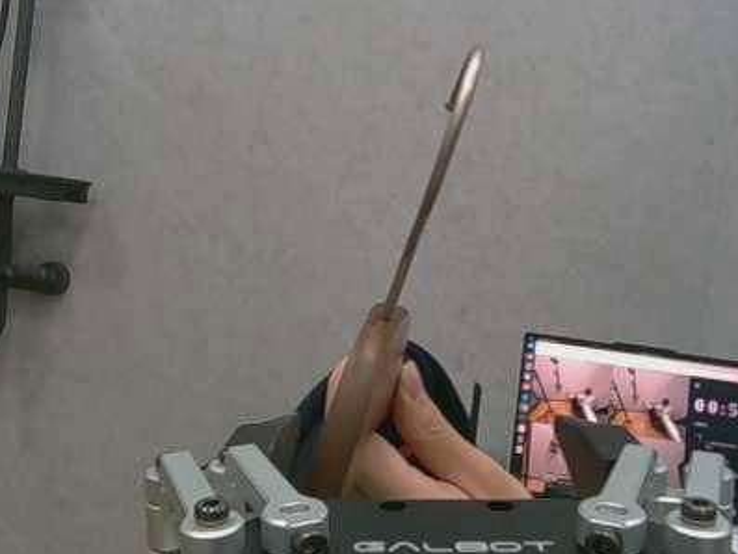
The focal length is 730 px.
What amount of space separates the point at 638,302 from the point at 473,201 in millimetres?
314

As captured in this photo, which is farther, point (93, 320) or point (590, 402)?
point (93, 320)

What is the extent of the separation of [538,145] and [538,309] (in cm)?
26.7

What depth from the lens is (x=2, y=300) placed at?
4.208 ft

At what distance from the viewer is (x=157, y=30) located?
4.120 ft

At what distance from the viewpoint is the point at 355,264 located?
1.24m

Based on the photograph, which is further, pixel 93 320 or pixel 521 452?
pixel 93 320

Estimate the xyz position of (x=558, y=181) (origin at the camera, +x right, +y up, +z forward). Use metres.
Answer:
(0.309, 0.155, 1.177)

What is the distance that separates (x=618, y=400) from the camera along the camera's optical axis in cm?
101.3

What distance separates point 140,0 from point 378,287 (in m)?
0.64

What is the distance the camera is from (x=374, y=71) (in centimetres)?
120.7

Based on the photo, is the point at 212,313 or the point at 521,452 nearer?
the point at 521,452

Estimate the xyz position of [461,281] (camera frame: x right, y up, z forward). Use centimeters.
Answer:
(15.5, -0.8, 121.3)

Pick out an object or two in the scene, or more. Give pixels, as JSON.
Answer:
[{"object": "hanger", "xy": [367, 396]}]

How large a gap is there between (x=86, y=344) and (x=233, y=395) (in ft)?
0.92

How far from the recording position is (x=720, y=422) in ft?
3.29

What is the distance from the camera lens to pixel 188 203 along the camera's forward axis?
1.27 meters

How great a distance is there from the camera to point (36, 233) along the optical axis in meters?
1.31
